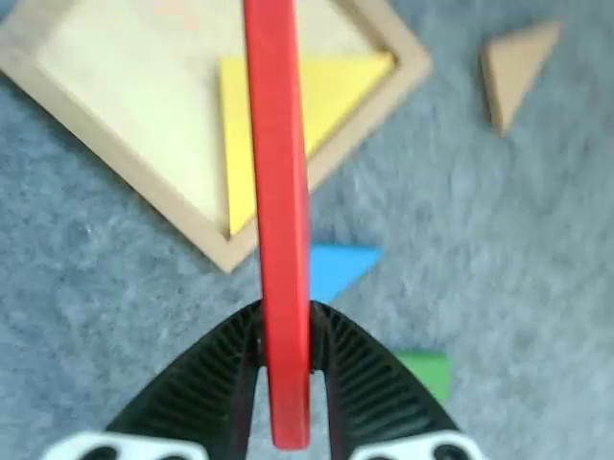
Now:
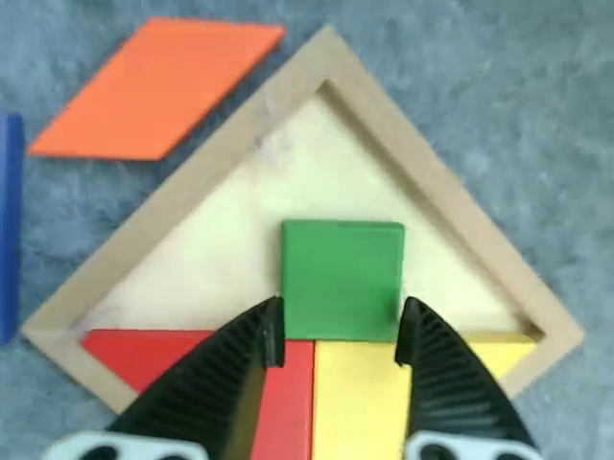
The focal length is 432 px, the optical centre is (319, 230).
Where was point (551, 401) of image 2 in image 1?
[413, 160]
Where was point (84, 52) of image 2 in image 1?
out of view
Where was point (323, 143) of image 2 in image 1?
out of view
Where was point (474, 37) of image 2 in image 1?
out of view
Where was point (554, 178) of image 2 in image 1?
out of view
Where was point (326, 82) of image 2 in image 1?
out of view
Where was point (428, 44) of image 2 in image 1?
out of view
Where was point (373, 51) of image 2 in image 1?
out of view
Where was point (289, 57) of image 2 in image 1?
out of view
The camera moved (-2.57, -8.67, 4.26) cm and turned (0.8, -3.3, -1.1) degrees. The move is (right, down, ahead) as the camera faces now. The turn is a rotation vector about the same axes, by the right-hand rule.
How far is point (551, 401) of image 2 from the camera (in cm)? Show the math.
Same point in image 1: (413, 160)
Lens distortion: small
Without the rotation = (413, 160) rotated by (-0.8, 3.3, 1.1) degrees = (440, 167)
Parallax in y = 167 − 401 = -234 px
Pixels from centre = 167 − 230 = -63 px
Depth = (focal length × move down − pixels from centre × move ahead) ÷ parallax = (432 × (-8.67) − (-63) × 4.26) ÷ (-234) = (-3745.44 − (-268.38)) ÷ (-234) = -3477.06 ÷ (-234) = 14.9 cm
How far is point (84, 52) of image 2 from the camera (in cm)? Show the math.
Same point in image 1: out of view, so can't triangulate
Estimated depth ≈ 11.9 cm
